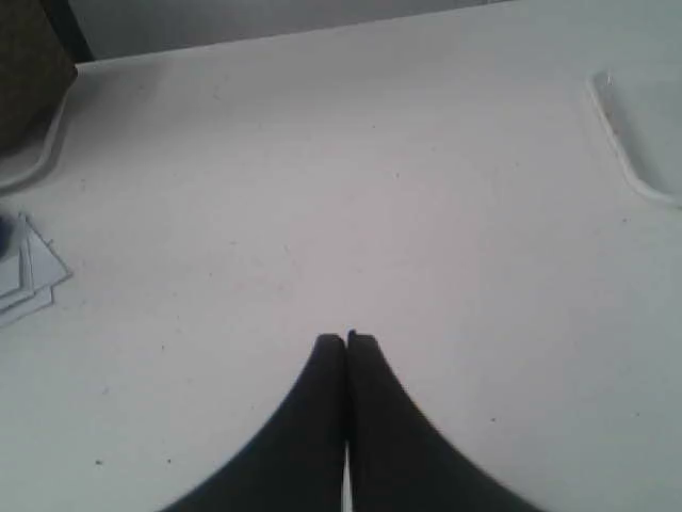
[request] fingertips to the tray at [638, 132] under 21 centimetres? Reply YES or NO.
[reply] NO
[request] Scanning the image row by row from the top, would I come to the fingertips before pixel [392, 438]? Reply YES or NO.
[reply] YES
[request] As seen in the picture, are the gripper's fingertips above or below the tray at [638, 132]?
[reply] below
